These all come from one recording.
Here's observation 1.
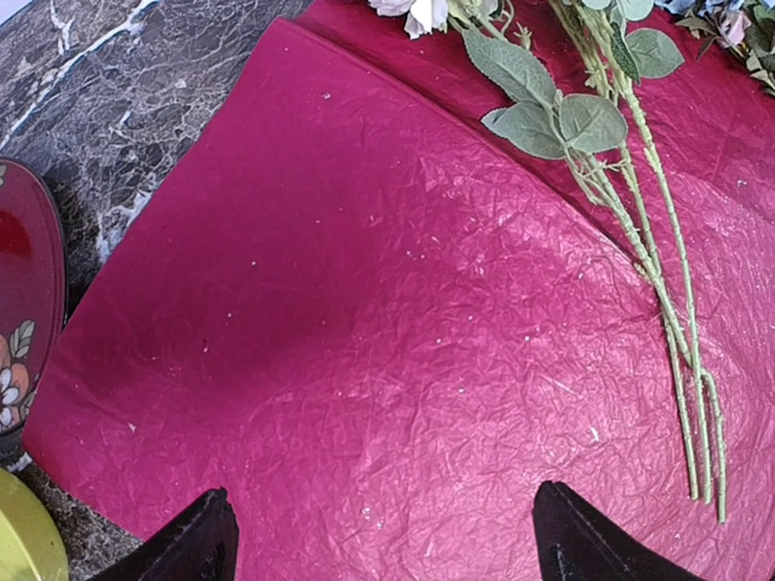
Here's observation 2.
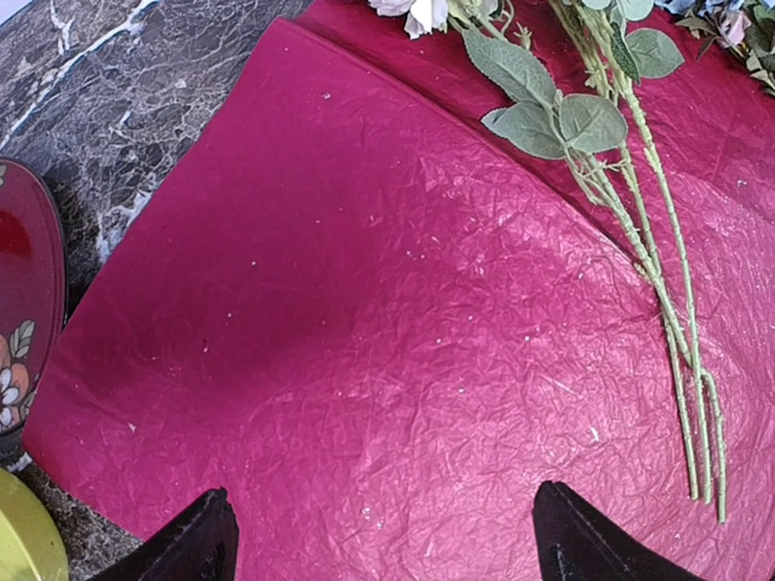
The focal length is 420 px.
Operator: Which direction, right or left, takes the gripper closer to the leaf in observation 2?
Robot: right
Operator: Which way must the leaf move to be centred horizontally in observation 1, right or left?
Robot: left
